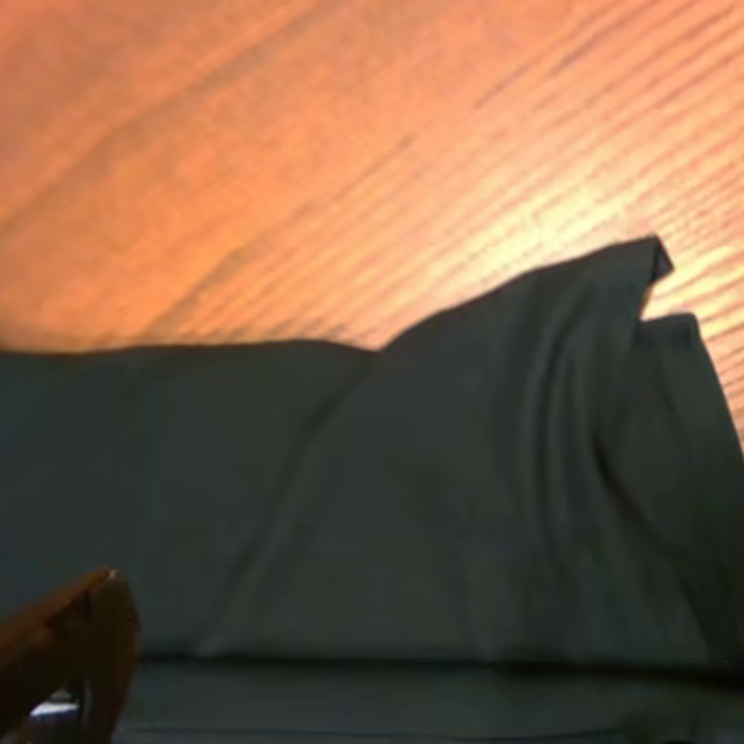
### Find the distance between the garment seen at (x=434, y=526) and the camera.
Around 32.1 cm.

